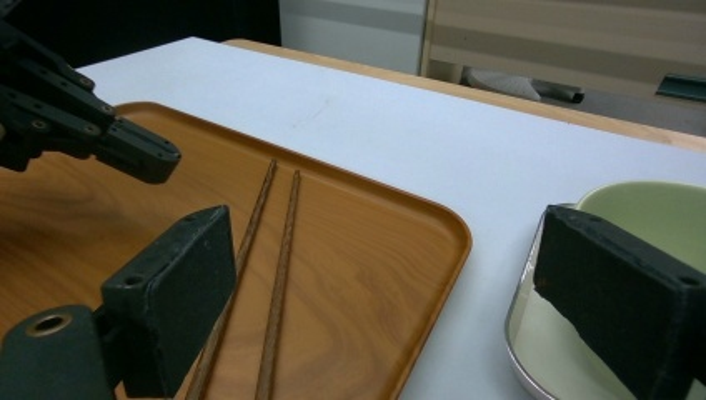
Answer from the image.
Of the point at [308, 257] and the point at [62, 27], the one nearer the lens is the point at [308, 257].
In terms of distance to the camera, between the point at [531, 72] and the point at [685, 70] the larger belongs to the point at [531, 72].
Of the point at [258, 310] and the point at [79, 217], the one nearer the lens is the point at [258, 310].
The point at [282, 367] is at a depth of 7 inches.
